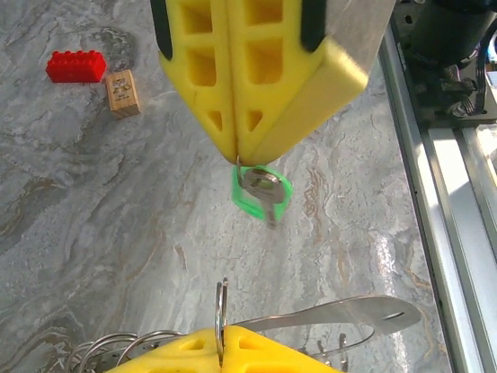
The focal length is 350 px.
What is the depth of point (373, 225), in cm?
29.3
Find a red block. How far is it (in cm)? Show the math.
Pixel: (68, 66)
Opposite edges: (47, 66), (105, 66)
Size in the image = 105 - 47 = 58 px
True size ≈ 6.9 cm
Distance from the camera = focal length · true size / size in the image = 350 · 6.9 / 58 = 41.6 cm
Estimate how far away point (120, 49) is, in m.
0.450
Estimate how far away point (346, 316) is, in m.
0.261
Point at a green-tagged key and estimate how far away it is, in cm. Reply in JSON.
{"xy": [261, 192], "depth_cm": 11.7}
